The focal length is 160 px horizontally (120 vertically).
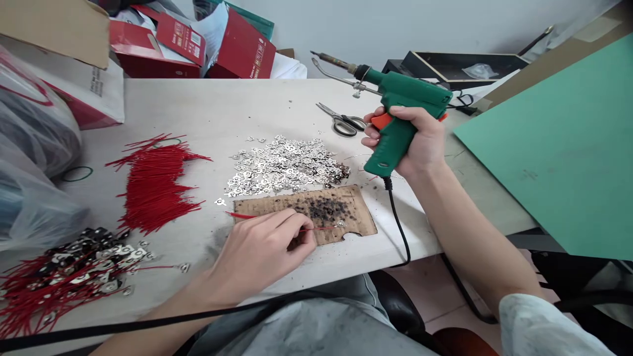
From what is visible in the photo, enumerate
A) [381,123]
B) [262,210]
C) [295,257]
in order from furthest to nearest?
[262,210]
[381,123]
[295,257]

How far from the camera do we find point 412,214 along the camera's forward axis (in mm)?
278

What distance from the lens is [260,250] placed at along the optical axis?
0.15 metres

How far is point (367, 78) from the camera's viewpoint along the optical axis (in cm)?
19.8

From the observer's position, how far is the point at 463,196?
20.6cm

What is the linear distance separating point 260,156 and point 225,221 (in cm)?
15.4

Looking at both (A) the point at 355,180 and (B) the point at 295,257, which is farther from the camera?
(A) the point at 355,180

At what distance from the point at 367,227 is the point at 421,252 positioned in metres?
0.10

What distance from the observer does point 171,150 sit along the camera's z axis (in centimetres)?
26.7

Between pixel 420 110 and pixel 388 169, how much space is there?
9.7 centimetres

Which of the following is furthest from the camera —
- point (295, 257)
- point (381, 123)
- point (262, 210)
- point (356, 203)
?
point (356, 203)

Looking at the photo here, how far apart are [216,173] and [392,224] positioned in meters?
0.32

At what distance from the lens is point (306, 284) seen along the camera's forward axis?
8.34 inches

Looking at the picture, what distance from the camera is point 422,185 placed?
22.4cm

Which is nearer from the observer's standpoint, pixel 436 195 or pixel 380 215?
pixel 436 195

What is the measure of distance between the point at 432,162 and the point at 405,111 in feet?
0.29

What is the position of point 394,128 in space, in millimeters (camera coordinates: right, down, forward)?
(102, -86, 204)

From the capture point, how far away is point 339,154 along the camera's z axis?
0.32 metres

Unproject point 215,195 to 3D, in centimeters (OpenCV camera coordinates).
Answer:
(-15.9, 3.6, 25.0)

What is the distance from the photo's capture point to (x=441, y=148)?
0.19 meters

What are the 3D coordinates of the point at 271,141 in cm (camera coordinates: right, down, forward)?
(-8.9, -10.0, 31.2)

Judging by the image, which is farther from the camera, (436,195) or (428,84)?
(436,195)

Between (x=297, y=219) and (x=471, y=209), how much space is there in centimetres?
22.5
